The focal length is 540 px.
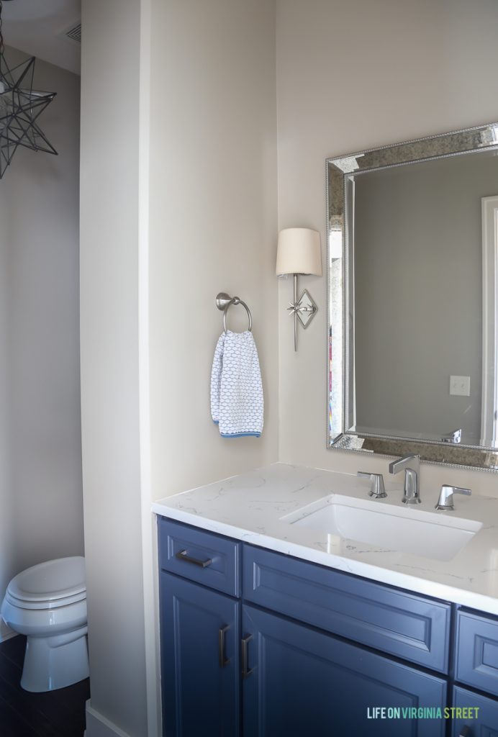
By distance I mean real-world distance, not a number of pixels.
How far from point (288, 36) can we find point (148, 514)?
182 cm

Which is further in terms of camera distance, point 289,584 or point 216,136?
point 216,136

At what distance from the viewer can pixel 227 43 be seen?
1.87 m

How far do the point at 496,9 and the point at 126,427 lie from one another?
1653mm

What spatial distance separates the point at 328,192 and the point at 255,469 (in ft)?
3.45

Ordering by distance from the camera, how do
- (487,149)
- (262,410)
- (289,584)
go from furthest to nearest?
(262,410)
(487,149)
(289,584)

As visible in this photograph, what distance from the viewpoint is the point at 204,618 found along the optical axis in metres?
1.54

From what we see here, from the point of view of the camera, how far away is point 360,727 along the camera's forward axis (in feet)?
4.04

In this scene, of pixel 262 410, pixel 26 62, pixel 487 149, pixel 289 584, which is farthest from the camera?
pixel 26 62

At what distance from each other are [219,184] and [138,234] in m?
0.40

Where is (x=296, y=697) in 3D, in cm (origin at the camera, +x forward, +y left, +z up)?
(134, -12, -81)

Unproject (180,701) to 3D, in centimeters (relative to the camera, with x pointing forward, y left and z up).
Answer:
(165, 21, -101)

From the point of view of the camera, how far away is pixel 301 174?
6.73 feet

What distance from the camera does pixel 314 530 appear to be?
157 centimetres

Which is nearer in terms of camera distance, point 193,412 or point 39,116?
point 193,412

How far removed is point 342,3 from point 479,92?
2.14 feet

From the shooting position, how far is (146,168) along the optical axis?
160 cm

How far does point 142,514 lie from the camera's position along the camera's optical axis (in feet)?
5.47

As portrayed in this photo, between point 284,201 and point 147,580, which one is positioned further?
point 284,201

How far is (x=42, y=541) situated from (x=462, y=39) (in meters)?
2.63

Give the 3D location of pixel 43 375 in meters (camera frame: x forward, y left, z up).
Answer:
(2.59, 0.98, -0.03)

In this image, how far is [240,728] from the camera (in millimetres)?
1480

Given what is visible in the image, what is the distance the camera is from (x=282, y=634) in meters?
1.36
